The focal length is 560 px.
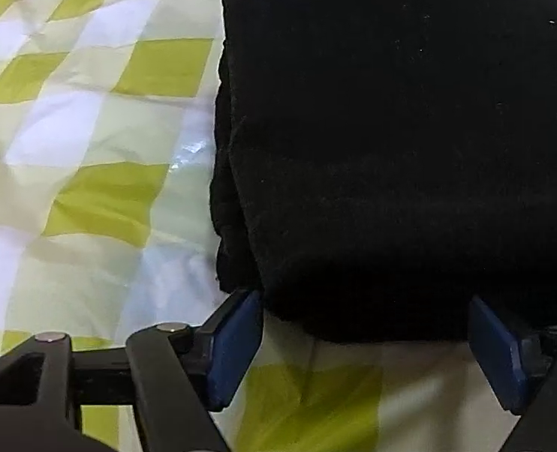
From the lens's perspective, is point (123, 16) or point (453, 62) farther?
point (123, 16)

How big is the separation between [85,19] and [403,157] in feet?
1.046

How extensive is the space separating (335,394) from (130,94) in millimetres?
217

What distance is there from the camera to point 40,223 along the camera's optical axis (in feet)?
0.845

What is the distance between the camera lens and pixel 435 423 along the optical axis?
171mm

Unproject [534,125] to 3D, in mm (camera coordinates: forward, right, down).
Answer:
(193, 96, -37)

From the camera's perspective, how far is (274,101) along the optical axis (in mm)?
213

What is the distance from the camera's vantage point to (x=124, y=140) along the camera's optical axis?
0.966 ft

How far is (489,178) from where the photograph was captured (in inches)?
6.98

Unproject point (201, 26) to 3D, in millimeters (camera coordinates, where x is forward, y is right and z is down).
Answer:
(357, -54, -132)

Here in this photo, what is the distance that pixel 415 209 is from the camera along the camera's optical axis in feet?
0.545

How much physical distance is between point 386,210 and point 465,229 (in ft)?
0.081

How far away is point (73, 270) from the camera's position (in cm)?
23.4

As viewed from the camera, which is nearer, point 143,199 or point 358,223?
point 358,223

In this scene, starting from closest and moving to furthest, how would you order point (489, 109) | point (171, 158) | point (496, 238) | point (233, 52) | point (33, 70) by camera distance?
point (496, 238) → point (489, 109) → point (233, 52) → point (171, 158) → point (33, 70)

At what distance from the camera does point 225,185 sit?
0.224 m

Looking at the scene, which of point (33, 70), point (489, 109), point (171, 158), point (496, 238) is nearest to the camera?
point (496, 238)

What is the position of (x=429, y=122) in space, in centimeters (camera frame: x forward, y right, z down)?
(19.8, 5.5, -3.8)

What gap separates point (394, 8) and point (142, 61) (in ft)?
0.581

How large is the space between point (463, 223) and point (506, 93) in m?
0.078

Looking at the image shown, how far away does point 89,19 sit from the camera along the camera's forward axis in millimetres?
398

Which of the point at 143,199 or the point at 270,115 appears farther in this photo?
the point at 143,199

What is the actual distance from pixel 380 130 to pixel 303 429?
4.31 inches
